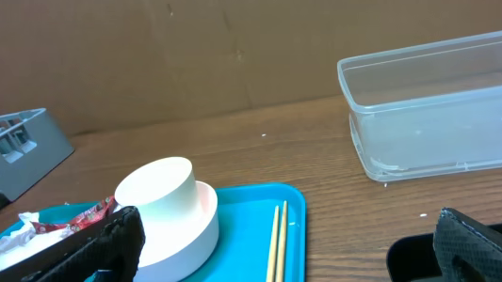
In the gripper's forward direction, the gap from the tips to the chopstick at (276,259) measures 138 millimetres.
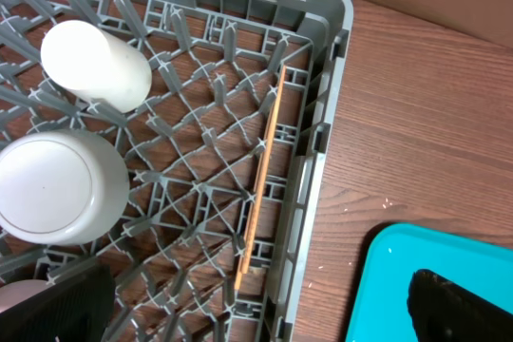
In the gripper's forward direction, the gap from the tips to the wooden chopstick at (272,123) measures 251 millimetres.
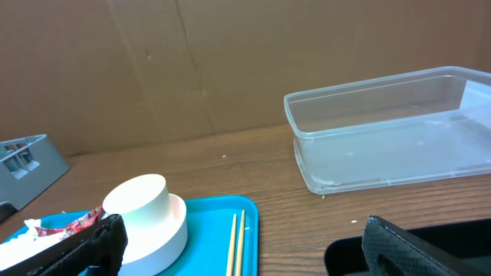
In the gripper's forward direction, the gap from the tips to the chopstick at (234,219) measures 202 millimetres.
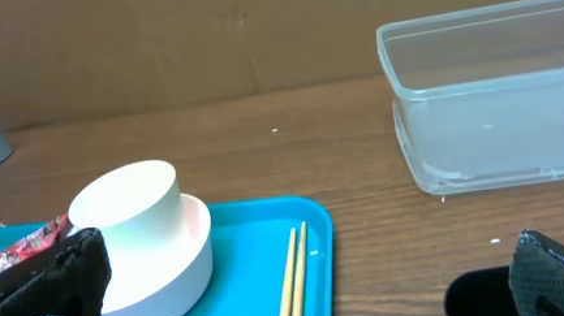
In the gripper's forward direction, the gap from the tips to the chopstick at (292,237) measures 203 millimetres.
